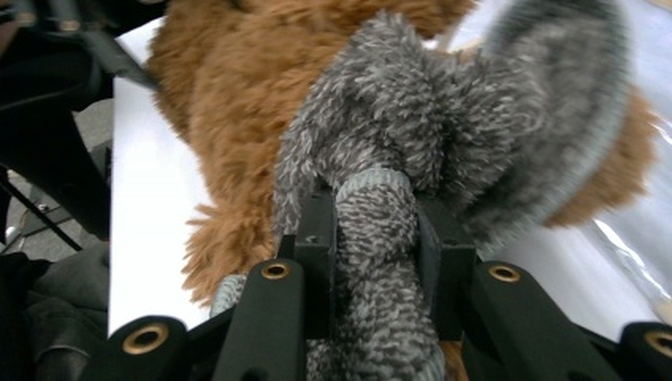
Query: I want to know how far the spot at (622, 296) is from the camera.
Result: approximately 181 millimetres
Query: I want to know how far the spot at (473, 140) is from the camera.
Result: approximately 100 millimetres
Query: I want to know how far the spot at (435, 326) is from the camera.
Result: approximately 77 millimetres
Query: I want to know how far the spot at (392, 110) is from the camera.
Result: approximately 94 millimetres
